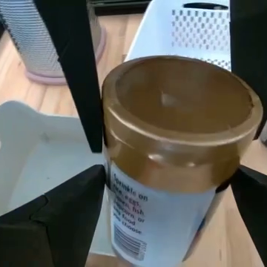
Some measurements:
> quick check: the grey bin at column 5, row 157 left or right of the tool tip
left
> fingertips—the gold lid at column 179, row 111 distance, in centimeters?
3.2 centimeters
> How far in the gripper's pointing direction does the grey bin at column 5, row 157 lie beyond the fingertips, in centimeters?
15.3 centimeters
